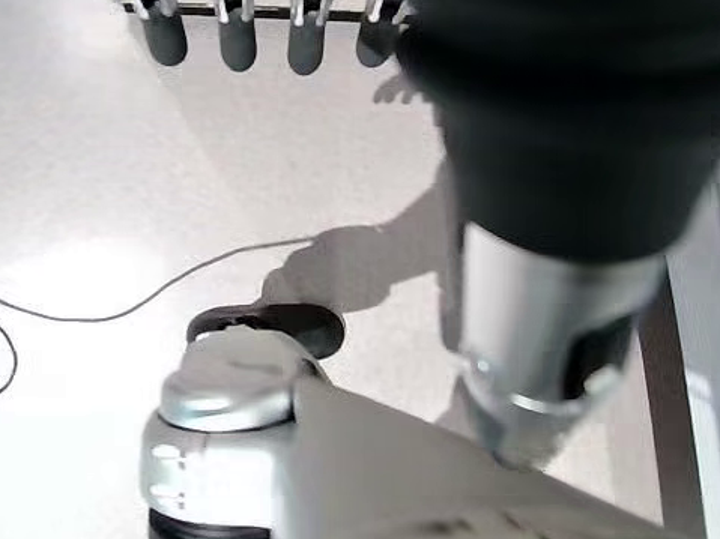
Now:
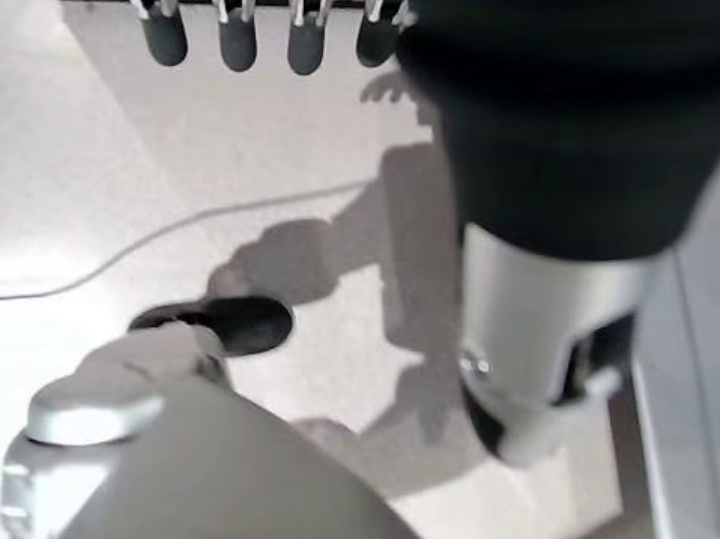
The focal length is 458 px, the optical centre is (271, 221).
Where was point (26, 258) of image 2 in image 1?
[96, 258]
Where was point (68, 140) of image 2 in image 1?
[135, 146]
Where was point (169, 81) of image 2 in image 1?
[227, 92]
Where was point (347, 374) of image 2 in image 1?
[395, 379]
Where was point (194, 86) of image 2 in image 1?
[251, 97]
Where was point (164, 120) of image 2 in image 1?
[224, 129]
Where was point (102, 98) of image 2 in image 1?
[167, 106]
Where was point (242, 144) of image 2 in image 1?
[298, 153]
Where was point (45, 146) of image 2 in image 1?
[114, 152]
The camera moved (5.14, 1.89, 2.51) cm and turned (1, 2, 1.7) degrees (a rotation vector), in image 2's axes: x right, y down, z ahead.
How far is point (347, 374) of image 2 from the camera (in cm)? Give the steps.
Match in image 1: (395, 379)
Lens distortion: small
With the camera's turn undone = (395, 379) rotated by (-1, -2, -1.7) degrees = (383, 383)
Shift in x = 383 - 347 = 36 px
Pixels from centre = 383 - 271 = 112 px
Depth = (focal length * move right - pixels from centre * move ahead) / shift = (458 * 5.14 - 112 * 2.51) / 36 = (2354.12 - 281.12) / 36 = 2073 / 36 = 57.6 cm
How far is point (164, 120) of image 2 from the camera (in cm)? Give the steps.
Match in image 1: (224, 129)
Lens distortion: small
With the camera's turn undone = (224, 129) rotated by (-1, -2, -1.7) degrees = (205, 139)
Shift in x = 205 - 164 = 41 px
Pixels from centre = 205 - 271 = -66 px
Depth = (focal length * move right - pixels from centre * move ahead) / shift = (458 * 5.14 - (-66) * 2.51) / 41 = (2354.12 - (-165.66)) / 41 = 2519.78 / 41 = 61.5 cm
